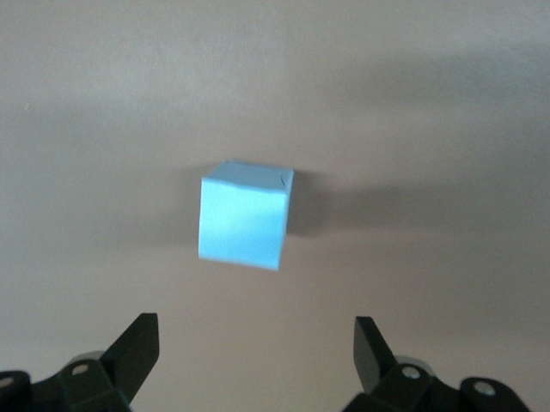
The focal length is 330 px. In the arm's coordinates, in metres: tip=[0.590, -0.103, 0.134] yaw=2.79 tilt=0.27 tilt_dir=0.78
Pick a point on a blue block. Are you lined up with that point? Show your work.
Blue block: pixel (243, 215)
Going straight down, the gripper lands at: (274, 266)
Gap right in the image ≈ -0.020 m
Gap up in the image ≈ 0.037 m
Image right, in the arm's axes = (cos(yaw), sin(yaw)) = (cos(2.79), sin(2.79)) = (-0.939, 0.344)
Image up, in the arm's axes = (-sin(yaw), cos(yaw)) = (-0.344, -0.939)
Move = gap right × image right + gap up × image up = -0.020 × (-0.939, 0.344) + 0.037 × (-0.344, -0.939) = (0.006, -0.042) m
New position = tip + move = (0.590, -0.103) + (0.006, -0.042) = (0.596, -0.145) m
Distance to move = √(0.006² + (-0.042)²) = 0.042 m
Lined up (within 0.02 m)? 0.042 ≥ 0.02, so no
